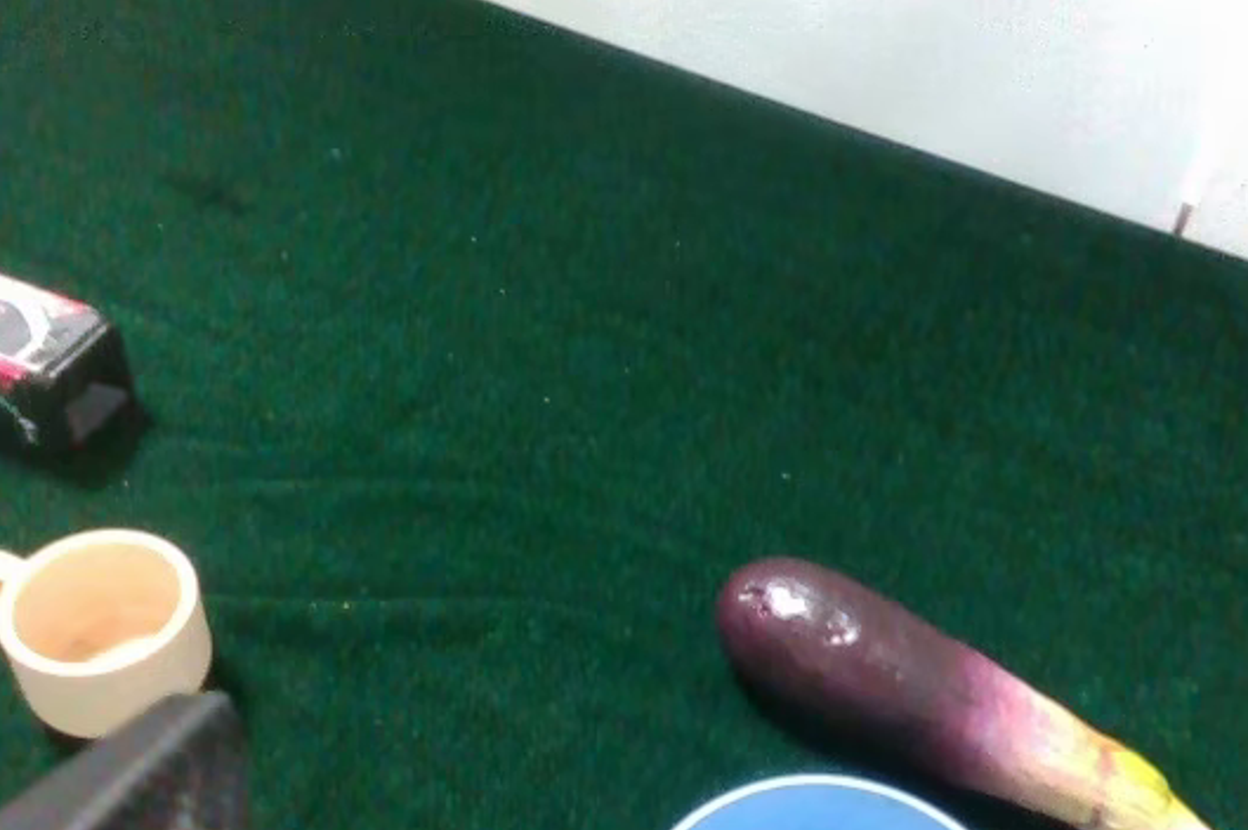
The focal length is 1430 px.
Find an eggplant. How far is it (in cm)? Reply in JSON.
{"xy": [937, 699], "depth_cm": 44.6}
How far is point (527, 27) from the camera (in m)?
0.767
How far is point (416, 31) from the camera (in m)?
0.753
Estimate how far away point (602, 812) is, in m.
0.447
